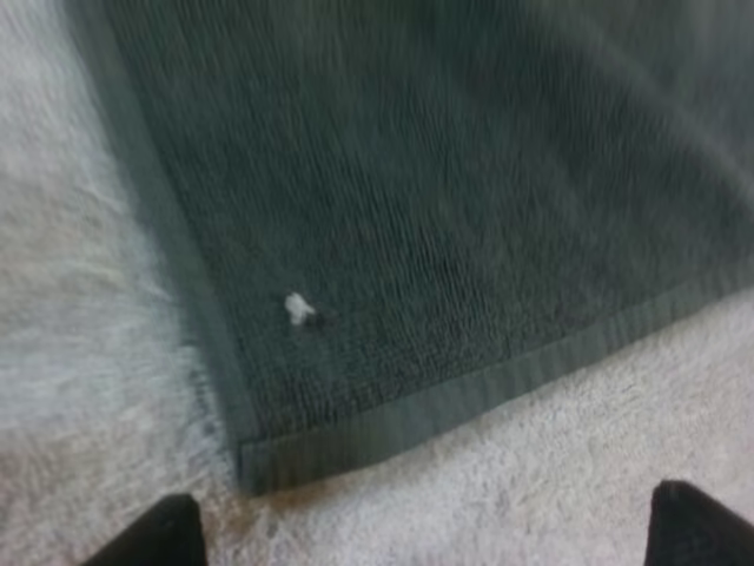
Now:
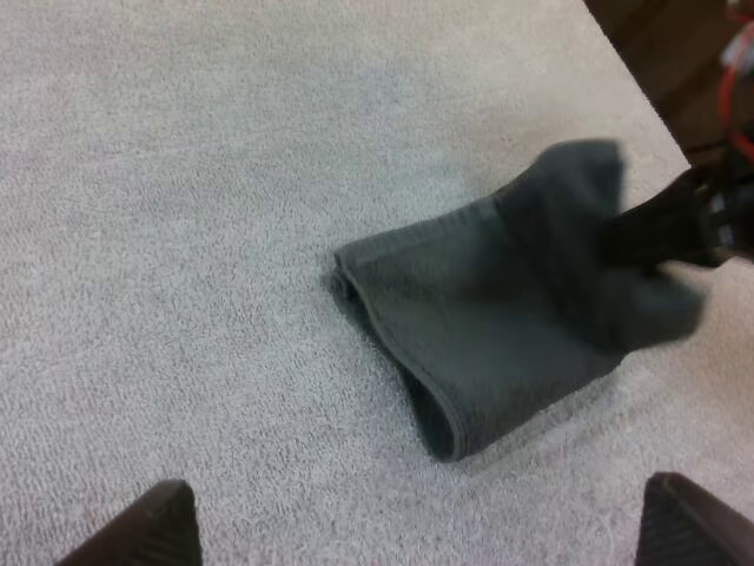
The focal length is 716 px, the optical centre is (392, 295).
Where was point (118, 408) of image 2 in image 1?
out of view
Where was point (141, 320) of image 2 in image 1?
out of view
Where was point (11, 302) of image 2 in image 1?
out of view
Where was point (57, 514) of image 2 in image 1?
out of view
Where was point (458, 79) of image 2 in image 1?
out of view
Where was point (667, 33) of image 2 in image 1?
out of view
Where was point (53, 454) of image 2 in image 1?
out of view
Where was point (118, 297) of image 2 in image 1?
out of view
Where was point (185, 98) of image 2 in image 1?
out of view
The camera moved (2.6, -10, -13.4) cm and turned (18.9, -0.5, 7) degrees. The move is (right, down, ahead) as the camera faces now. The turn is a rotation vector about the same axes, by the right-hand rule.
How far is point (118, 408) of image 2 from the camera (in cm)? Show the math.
In image 1: out of view, so can't triangulate
Estimated depth ~ 31.2 cm
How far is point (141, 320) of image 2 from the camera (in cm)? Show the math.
In image 1: out of view, so can't triangulate
Estimated depth ~ 33.3 cm
